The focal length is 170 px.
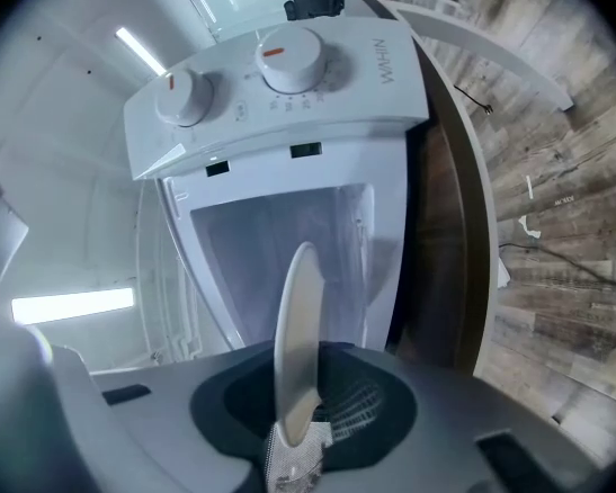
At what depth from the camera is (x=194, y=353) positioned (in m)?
1.89

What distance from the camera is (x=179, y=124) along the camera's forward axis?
0.09 metres

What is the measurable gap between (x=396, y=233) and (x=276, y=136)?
0.13 meters

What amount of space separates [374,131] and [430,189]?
68 millimetres

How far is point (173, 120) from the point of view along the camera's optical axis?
0.278 feet

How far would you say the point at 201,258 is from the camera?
17.0 centimetres

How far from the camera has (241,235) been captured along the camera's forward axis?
261 mm

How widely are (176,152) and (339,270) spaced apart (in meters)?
0.43

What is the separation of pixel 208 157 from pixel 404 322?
270 millimetres

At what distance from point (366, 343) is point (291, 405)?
16.5cm

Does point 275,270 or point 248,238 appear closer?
point 248,238

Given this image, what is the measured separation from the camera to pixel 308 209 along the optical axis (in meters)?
0.40

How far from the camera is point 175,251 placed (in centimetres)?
211.5

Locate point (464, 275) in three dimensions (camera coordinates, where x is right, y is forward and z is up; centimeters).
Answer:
(10.6, 9.1, -1.8)

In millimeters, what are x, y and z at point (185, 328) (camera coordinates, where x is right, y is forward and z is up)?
(-1665, 1861, -1093)

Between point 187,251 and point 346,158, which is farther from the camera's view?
point 187,251

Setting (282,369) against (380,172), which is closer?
(282,369)

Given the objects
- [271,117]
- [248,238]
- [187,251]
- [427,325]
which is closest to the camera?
[271,117]

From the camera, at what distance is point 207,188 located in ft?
0.46

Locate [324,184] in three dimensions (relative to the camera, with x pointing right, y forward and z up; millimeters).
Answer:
(14, 134, 51)

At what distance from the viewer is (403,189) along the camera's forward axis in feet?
0.43

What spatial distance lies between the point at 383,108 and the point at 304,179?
77 mm

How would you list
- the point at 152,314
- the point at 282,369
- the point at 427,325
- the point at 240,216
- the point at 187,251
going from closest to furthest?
the point at 282,369 < the point at 427,325 < the point at 187,251 < the point at 240,216 < the point at 152,314
